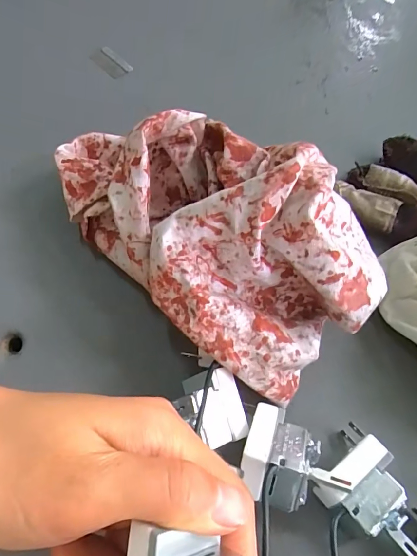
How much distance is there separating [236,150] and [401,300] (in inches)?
5.37

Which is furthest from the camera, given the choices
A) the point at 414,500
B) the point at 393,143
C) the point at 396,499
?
the point at 393,143

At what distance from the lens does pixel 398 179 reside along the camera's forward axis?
262 millimetres

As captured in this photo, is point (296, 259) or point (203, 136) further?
point (203, 136)

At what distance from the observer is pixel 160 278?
0.187 m

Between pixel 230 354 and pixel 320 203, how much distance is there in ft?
0.277

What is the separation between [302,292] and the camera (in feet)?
0.686

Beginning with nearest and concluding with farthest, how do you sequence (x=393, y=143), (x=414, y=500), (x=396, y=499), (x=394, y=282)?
1. (x=396, y=499)
2. (x=414, y=500)
3. (x=394, y=282)
4. (x=393, y=143)

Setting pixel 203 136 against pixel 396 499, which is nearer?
pixel 396 499

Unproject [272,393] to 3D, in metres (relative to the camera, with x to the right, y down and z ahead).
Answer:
(0.034, 0.061, 0.191)

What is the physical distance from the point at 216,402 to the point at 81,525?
0.282 ft

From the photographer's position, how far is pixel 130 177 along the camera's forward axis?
203mm

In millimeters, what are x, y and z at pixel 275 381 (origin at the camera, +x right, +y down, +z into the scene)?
(35, 55, 189)

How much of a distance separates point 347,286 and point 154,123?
0.450 feet

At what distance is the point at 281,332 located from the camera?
190 mm

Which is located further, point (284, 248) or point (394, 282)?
point (394, 282)

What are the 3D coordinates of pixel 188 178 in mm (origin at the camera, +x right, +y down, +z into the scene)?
(-12, -61, 221)

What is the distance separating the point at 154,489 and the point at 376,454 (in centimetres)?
12.2

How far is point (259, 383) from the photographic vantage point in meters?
0.186

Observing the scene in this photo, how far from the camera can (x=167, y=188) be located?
23.0 cm

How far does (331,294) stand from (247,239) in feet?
0.167

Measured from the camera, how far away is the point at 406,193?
0.842ft

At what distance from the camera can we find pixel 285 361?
18.3cm
